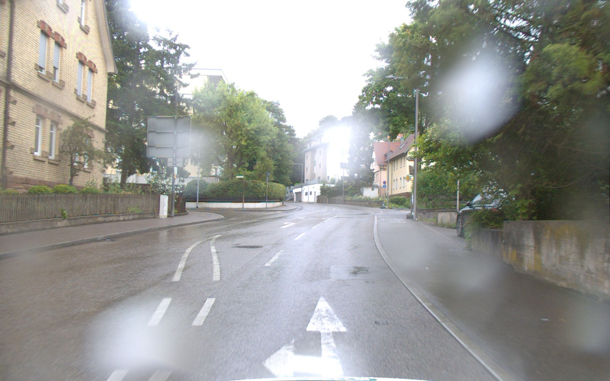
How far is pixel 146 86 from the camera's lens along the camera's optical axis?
32.8 m

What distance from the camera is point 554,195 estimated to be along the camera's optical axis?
12.7 metres

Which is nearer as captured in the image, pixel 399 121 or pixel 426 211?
pixel 426 211

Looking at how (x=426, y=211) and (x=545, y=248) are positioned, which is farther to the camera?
(x=426, y=211)

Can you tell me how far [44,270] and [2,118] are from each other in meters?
9.85

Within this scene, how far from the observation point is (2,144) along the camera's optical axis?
1717cm

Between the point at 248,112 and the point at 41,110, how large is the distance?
27301 millimetres

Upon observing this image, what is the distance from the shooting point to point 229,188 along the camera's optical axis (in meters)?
44.5

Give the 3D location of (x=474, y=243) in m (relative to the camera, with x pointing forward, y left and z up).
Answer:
(13.70, -4.39, -1.44)

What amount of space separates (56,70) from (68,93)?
3.58ft

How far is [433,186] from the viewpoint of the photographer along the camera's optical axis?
98.7 feet

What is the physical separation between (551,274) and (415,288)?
263 cm

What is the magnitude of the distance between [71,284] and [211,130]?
38127mm

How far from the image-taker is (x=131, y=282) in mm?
8575

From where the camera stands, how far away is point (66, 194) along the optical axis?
58.2ft

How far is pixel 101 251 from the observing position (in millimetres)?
12973

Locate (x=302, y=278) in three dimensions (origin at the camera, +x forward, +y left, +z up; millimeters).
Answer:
(9044, 127, -1540)

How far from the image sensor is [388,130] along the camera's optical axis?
38.4 m

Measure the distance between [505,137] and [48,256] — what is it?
10.3 metres

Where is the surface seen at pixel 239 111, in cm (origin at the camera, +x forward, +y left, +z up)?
(4755, 658, 668)

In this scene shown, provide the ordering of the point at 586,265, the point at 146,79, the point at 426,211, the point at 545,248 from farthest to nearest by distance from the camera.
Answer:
the point at 146,79 > the point at 426,211 > the point at 545,248 > the point at 586,265

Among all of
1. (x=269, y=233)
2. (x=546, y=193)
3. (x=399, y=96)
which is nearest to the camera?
(x=546, y=193)
